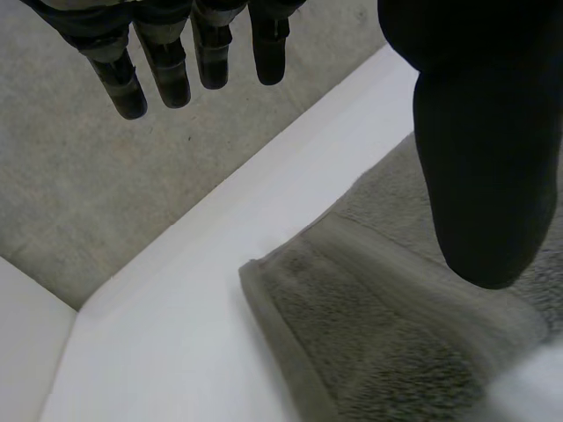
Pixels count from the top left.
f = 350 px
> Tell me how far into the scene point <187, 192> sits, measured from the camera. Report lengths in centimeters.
Somewhere near 64.9 cm.
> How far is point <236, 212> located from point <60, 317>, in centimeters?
roughly 34.9 cm
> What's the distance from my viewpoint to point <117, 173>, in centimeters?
59.7 cm or so.
